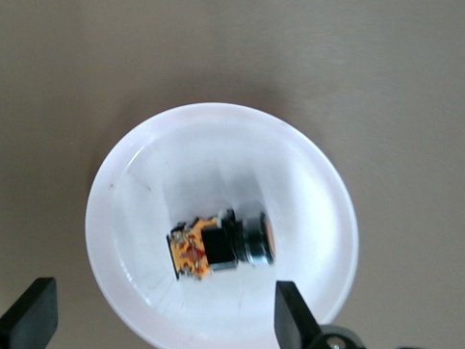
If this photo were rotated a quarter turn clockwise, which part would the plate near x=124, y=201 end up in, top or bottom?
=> top
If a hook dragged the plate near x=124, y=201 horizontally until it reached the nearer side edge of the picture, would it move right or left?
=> left
